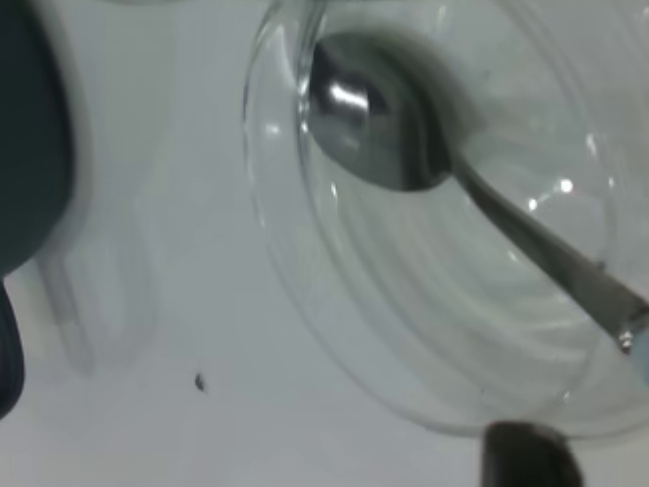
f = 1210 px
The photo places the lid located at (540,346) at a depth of 0.20 metres.
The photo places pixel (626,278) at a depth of 0.18 metres.
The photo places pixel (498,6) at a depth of 0.18 metres.
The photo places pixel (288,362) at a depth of 0.25 metres.
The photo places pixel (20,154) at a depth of 0.28 metres.
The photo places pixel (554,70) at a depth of 0.18 metres.
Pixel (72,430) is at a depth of 0.35 metres.
